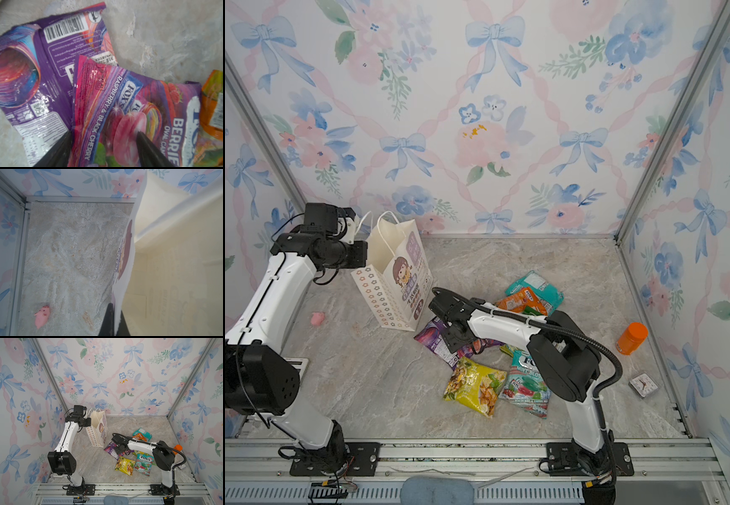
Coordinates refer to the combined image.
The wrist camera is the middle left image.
### how far away is the pink pig toy at 42,316 from the camera in this shot
Round it. Tell me briefly.
Depth: 0.27 meters.

### Give the depth of the spot at pixel 61,316 relative to the camera. Round it. Answer in a sentence.
It's about 0.29 meters away.

### what depth is the spot at pixel 79,189 at
Round it. Answer in a sentence.
It's roughly 0.37 meters from the lens.

### Find the distance between the spot at pixel 79,189 and the pink pig toy at 42,316. Round it. Tell me briefly.
About 0.42 meters apart.

### What's the distance to the spot at pixel 43,234 from the camera position? Round it. Tell me briefly.
Around 0.34 meters.

### what is distance of the spot at pixel 45,241 to the camera
Round it. Tell me briefly.
Somewhere near 0.34 meters.

### Checking: how far is the spot at pixel 91,222 from my camera right now? Round it. Answer in a sentence.
The camera is 0.36 meters from the spot at pixel 91,222.

